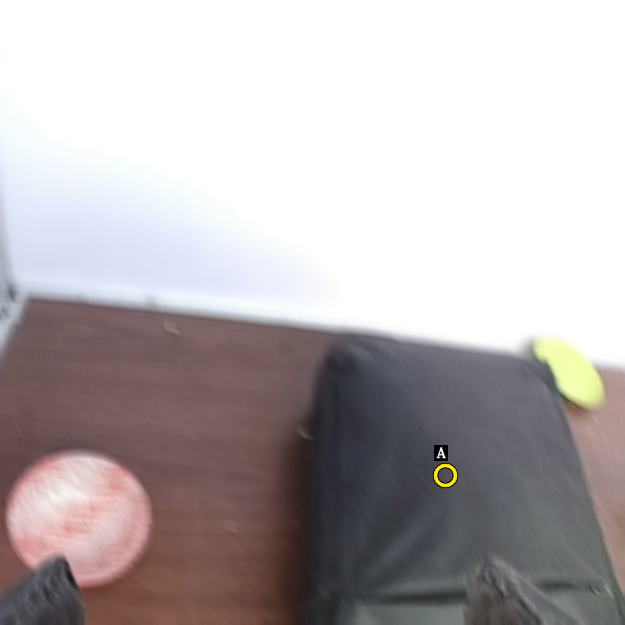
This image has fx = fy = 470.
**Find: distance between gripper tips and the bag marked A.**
11.7 inches

